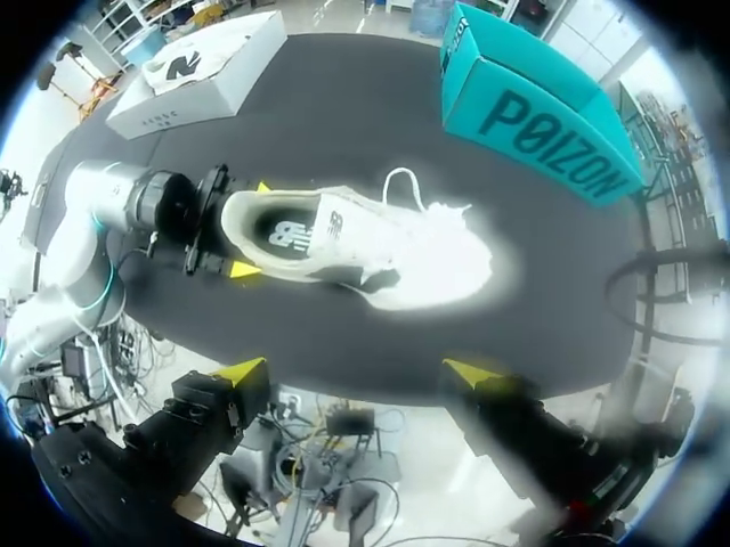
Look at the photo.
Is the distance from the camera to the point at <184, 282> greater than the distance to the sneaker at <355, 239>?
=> Yep.
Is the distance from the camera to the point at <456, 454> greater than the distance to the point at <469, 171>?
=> Yep.
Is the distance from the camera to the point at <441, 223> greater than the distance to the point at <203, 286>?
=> Nope.
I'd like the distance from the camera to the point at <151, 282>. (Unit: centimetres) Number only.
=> 28.8
